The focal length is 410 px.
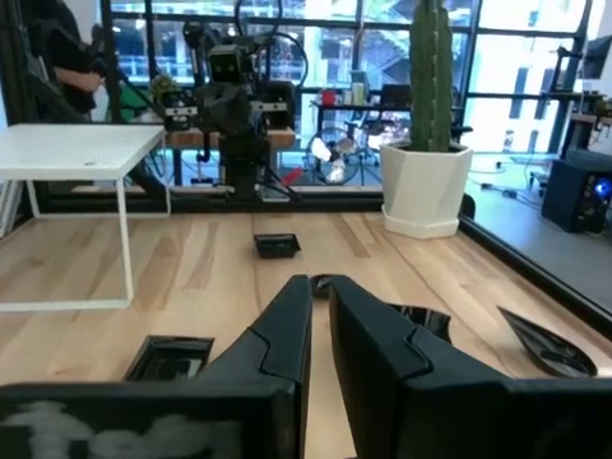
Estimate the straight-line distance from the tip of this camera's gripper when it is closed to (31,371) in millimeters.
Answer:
344

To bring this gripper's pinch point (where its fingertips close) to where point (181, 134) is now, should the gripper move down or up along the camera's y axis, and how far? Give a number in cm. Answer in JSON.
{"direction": "up", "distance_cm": 15.7}

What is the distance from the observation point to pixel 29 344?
0.369 metres

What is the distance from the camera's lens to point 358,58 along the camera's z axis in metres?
4.387

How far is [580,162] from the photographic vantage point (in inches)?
128.12

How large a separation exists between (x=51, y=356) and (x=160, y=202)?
0.407 meters

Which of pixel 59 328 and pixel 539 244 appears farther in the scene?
pixel 539 244

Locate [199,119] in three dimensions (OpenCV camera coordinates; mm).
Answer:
(-140, -145, 540)

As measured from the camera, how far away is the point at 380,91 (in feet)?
14.767

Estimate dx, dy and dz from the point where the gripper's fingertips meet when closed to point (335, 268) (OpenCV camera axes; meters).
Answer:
(0.033, 0.034, 0.446)

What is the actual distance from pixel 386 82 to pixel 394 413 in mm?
4793

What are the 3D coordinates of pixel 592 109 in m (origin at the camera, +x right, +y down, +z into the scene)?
(2.291, -0.966, 3.396)

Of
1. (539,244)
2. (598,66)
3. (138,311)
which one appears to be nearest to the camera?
(138,311)

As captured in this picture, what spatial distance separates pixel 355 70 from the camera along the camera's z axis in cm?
439.6

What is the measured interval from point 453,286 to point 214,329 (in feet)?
0.967

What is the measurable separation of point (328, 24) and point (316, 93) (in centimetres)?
68.8

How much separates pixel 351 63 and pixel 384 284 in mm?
4308

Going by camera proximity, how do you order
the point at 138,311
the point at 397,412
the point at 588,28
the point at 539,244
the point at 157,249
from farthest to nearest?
the point at 588,28, the point at 539,244, the point at 157,249, the point at 138,311, the point at 397,412

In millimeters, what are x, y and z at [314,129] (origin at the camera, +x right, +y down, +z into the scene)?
(86, -1091, 4531)

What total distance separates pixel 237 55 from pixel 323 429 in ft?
1.523

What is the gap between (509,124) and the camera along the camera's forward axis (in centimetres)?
472.0

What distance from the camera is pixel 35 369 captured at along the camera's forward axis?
0.340 meters

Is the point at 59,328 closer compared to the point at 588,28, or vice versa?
the point at 59,328

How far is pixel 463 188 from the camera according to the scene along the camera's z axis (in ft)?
2.202

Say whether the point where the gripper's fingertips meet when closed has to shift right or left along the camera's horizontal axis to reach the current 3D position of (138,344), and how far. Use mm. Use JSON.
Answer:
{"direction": "left", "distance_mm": 161}

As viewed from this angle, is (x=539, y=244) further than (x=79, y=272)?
Yes

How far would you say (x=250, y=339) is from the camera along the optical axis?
7.0cm
